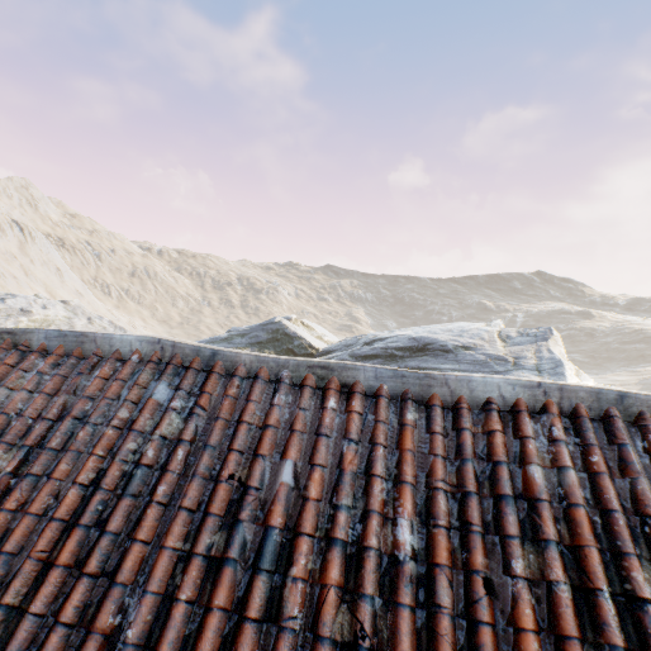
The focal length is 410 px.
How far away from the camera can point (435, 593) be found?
2.12 m

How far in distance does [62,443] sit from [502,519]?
2.90 metres

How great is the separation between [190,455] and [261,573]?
91cm

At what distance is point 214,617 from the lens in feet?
6.63

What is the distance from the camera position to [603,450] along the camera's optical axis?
269cm

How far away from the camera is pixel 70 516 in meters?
2.41

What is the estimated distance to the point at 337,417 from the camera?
2916mm

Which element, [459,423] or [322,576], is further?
[459,423]

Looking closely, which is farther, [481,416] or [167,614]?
[481,416]

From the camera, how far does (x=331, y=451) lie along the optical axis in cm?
272

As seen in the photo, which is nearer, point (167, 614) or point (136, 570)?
point (167, 614)

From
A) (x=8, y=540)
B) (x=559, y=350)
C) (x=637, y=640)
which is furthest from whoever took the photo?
(x=559, y=350)

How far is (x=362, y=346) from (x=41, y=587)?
20.3 m

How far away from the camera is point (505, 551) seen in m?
2.26

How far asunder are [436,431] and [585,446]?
900 mm

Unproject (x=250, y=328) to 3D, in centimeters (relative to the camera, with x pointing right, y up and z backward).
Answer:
(-467, -25, -2457)

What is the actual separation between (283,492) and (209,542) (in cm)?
49

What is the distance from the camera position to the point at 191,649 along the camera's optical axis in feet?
6.45

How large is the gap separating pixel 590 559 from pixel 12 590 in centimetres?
305

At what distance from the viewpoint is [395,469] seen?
2.63m

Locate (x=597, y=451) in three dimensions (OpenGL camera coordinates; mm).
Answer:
(1662, -781, -2626)

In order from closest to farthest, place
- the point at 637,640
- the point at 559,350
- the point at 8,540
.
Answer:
1. the point at 637,640
2. the point at 8,540
3. the point at 559,350

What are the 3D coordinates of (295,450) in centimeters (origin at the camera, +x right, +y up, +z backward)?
(-20, -83, -269)
